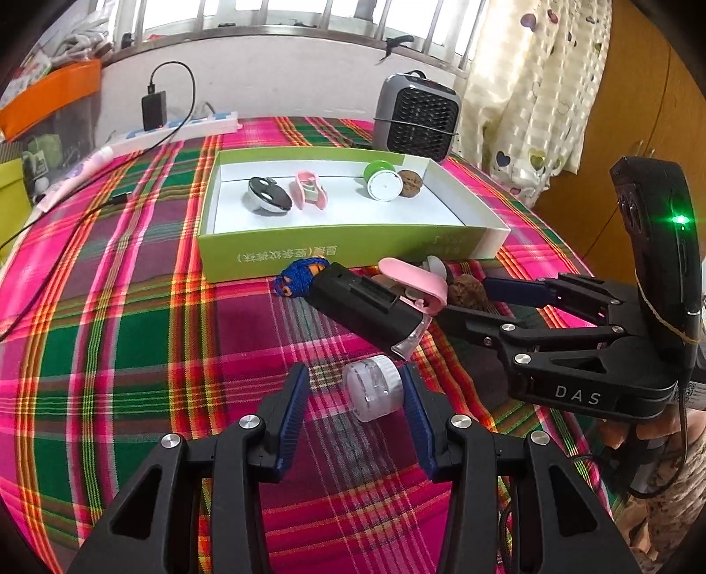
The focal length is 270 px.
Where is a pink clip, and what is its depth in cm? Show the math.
Location: (432, 288)
Edge pixels: (379, 268), (446, 302)
Size in the image = sqrt((446 - 379)**2 + (302 - 268)**2) = 75 px
Real size ~ 4.4 cm
Distance = focal length * real size / size in the image = 270 * 4.4 / 75 = 15.8 cm
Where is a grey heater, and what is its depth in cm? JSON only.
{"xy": [418, 110], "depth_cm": 28.0}
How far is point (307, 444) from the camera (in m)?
0.106
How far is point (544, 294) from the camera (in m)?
0.152
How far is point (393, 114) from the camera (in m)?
0.283
